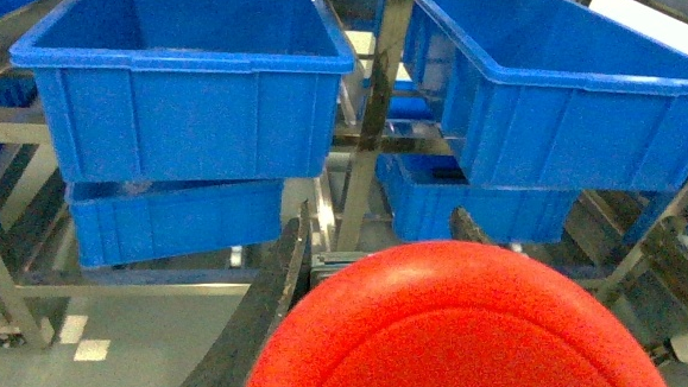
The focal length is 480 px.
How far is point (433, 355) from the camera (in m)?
0.06
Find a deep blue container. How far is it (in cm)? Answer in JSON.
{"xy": [178, 71], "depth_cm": 50.6}
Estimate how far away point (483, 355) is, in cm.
6.2
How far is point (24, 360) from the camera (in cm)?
106.2
